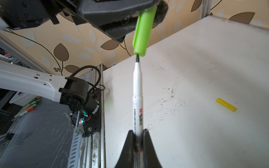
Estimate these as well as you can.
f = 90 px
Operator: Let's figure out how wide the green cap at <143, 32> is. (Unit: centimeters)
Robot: 1.5 cm
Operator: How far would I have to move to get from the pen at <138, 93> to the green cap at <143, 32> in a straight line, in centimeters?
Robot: 5.0 cm
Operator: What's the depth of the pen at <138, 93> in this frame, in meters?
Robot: 0.083 m
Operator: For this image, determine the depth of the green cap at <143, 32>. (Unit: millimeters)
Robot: 81 mm
